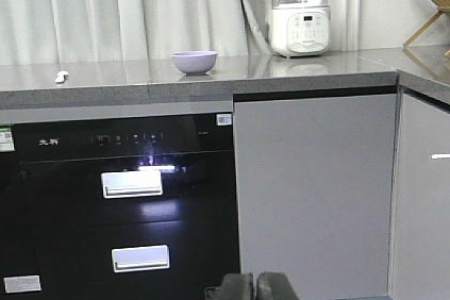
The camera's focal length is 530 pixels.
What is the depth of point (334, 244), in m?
1.623
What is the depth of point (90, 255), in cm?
156.7
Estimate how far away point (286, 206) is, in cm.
156.7
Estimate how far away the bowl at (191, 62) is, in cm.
146.1
